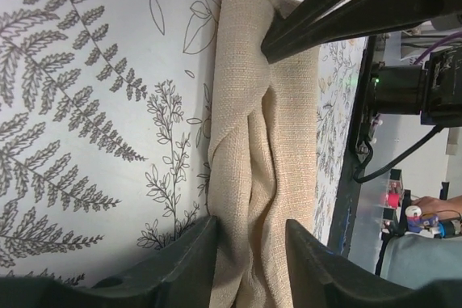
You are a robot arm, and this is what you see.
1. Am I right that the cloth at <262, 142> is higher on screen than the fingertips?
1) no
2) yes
2
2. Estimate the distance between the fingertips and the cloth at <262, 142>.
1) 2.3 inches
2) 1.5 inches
2
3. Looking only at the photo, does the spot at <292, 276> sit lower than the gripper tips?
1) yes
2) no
1
